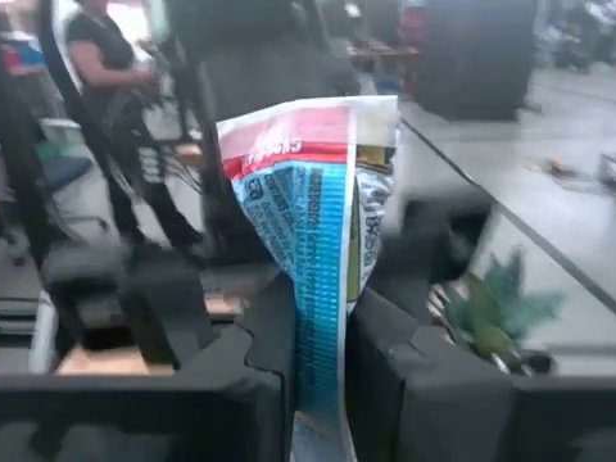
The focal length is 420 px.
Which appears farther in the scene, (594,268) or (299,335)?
(594,268)

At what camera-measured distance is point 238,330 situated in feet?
0.239

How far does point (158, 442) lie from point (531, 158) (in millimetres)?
5164

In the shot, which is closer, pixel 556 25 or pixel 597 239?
pixel 597 239

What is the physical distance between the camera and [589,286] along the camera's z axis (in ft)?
8.052

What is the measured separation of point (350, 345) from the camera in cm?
8.6

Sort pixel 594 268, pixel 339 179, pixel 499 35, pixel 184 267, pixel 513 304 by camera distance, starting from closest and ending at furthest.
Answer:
pixel 339 179 < pixel 184 267 < pixel 513 304 < pixel 594 268 < pixel 499 35

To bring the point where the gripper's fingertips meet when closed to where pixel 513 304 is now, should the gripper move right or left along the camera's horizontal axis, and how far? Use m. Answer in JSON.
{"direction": "right", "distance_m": 0.238}

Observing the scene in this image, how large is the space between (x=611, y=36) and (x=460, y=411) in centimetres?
637.5

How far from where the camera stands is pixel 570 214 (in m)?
3.345

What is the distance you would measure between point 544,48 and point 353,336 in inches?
256.59

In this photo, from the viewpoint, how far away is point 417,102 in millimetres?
5794

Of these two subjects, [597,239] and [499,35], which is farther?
[499,35]

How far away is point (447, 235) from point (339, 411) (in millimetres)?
116

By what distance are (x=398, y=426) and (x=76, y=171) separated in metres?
3.044

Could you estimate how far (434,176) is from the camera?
4.050 meters

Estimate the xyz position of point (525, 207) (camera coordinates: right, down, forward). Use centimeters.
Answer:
(176.2, -19.5, 350.1)

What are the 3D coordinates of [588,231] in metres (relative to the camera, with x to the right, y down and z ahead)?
(1.992, 0.004, 3.096)

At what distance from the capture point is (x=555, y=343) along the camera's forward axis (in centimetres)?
201.3

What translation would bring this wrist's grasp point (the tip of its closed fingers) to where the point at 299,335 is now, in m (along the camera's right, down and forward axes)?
(-0.003, 0.003, -0.027)

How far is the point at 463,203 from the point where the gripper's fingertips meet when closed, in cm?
10.7

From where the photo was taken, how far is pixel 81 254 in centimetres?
15.4

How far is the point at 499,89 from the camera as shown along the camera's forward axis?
5.321 meters

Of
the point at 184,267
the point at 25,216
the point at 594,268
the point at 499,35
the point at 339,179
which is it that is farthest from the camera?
the point at 499,35

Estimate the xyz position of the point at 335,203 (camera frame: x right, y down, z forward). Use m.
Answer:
(0.005, -0.005, 0.080)

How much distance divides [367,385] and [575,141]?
5.809 metres

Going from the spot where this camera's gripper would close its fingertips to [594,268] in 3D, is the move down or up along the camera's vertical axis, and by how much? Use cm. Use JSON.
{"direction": "down", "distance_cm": 21.1}
